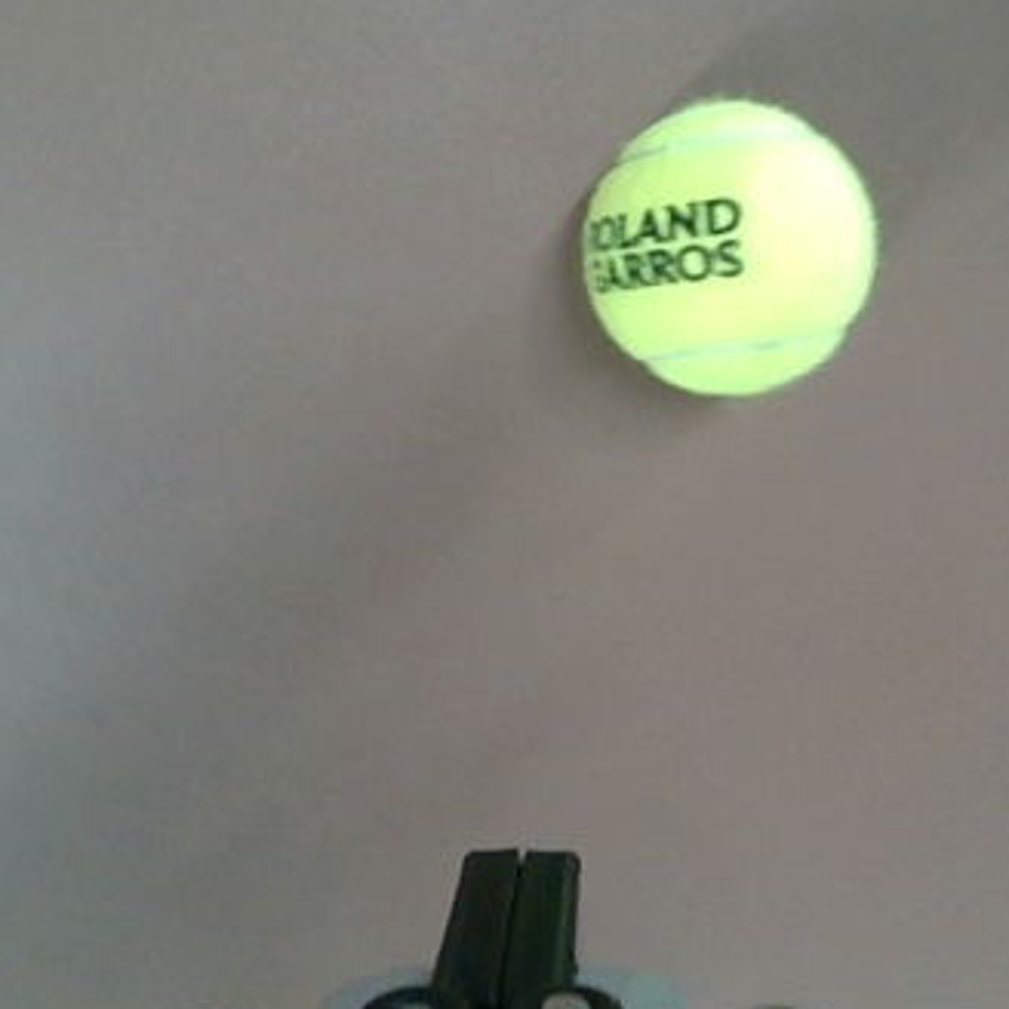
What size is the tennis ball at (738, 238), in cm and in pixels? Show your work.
True size ≈ 6.7 cm
Edges: (647, 360), (817, 134)
Size in the image = √((817 − 647)² + (360 − 134)²) = 283 px
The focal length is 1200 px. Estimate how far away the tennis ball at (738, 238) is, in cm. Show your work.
Depth = focal length × true size / size in the image = 1200 × 6.7 / 283 = 28.4 cm
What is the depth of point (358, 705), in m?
0.344
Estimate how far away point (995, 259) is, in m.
0.329
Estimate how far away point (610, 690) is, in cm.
35.5
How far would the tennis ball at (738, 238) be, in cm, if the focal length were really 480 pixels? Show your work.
Depth = focal length × true size / size in the image = 480 × 6.7 / 283 = 11.4 cm
